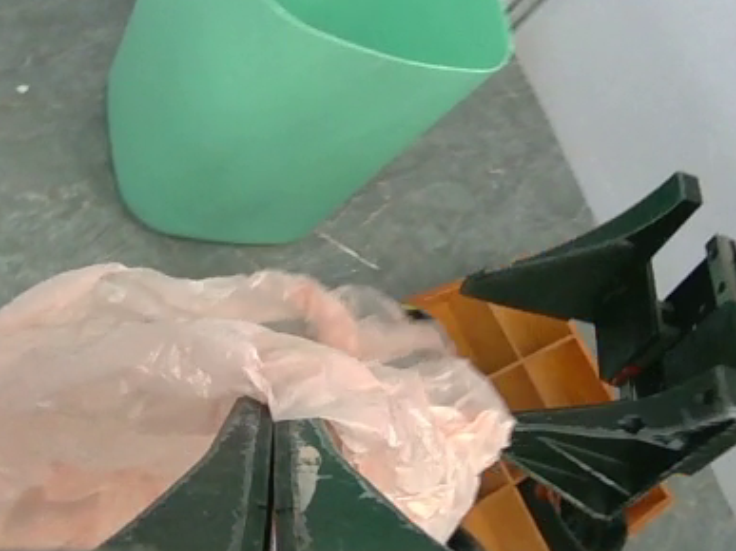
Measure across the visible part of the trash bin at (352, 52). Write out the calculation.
Physical span: about 27.3 cm
Opposite edges: (122, 40), (510, 40)
Apparent span = 510 - 122 = 388 px
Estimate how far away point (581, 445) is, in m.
0.360
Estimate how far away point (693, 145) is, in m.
0.889
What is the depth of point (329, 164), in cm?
57.0
